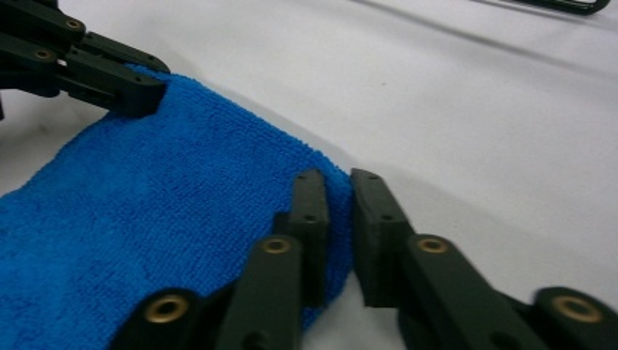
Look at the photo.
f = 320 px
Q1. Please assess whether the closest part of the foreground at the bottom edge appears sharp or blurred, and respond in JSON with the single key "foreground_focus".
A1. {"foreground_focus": "blurred"}

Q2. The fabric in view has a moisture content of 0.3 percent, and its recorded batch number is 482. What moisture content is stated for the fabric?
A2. The stated moisture content of the fabric is 0.3 percent.

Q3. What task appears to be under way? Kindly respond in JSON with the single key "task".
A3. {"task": "handling a cloth with two grippers, possibly to spread or fold it"}

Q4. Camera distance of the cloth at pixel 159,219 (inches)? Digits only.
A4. 4.1

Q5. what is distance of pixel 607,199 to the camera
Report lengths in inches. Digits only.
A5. 3.7

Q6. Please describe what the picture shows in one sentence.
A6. The picture shows black robotic gripper fingers at a blue cloth on a white surface, with another black gripper at the upper left also at the cloth.

